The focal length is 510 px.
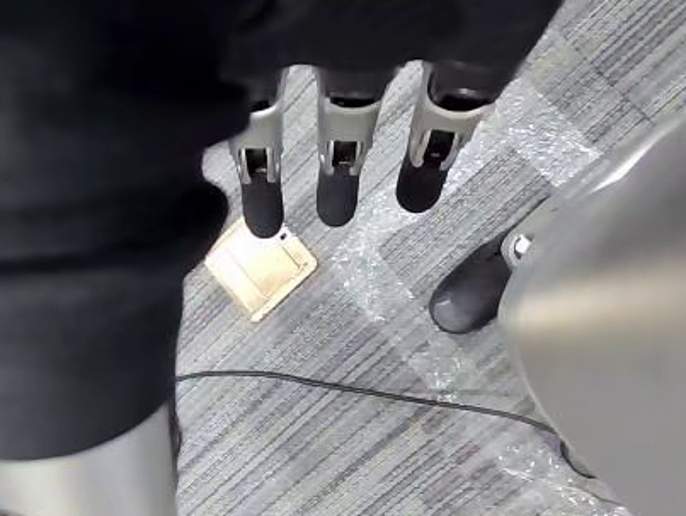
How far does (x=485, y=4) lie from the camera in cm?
7.4

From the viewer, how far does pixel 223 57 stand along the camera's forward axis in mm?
51

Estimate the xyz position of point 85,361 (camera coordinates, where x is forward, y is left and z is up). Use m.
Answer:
(0.051, 0.027, -0.011)

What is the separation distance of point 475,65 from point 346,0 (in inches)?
1.37

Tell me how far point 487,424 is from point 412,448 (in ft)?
0.292

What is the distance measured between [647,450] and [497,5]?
0.439 ft

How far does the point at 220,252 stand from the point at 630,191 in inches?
20.77

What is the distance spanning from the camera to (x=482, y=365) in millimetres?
581

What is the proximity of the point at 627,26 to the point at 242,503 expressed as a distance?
2.268 feet

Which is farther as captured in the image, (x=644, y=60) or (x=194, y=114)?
(x=644, y=60)

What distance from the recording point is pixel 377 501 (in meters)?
0.600

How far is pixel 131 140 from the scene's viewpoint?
0.145 feet

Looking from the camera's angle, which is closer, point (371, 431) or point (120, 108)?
point (120, 108)

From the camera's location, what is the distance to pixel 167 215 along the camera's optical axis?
53mm

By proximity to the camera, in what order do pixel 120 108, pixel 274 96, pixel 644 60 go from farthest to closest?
pixel 644 60
pixel 274 96
pixel 120 108

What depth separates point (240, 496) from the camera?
0.625 m

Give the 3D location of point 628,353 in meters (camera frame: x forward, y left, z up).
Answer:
(0.149, -0.080, -0.027)

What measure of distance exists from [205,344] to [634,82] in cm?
55.8

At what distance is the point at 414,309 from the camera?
594mm

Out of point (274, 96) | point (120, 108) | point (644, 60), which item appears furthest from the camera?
point (644, 60)

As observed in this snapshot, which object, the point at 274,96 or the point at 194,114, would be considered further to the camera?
the point at 274,96

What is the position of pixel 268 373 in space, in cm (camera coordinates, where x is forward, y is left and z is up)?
(61.9, 9.2, -14.4)

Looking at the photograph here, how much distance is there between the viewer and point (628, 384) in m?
0.151
